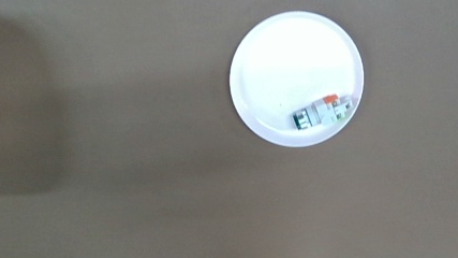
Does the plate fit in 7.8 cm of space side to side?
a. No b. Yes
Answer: a
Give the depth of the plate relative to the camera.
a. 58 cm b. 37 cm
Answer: a
